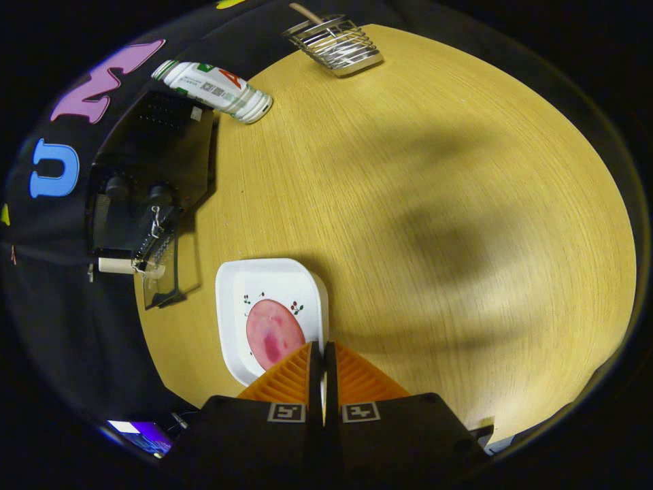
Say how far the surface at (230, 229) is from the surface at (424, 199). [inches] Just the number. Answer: 9.0
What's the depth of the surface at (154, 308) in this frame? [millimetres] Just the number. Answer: 448
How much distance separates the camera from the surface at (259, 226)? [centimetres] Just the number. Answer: 23.9
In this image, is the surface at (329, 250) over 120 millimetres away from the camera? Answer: Yep.
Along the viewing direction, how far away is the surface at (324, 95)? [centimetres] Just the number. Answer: 20.8
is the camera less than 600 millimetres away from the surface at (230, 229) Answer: Yep.
